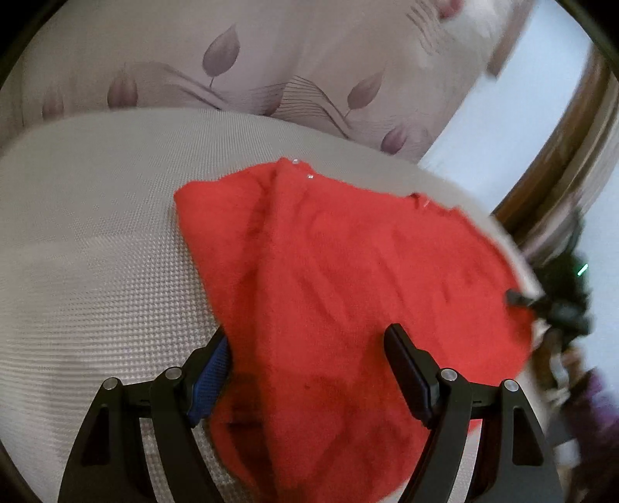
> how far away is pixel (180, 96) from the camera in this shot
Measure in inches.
approximately 10.5 inches
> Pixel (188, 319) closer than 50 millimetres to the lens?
no
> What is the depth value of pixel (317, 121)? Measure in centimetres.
approximately 36.6 centimetres
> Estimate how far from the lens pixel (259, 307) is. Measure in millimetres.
approximately 117 millimetres
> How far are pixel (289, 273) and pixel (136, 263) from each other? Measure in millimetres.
approximately 100 millimetres
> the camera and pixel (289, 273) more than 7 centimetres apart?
yes
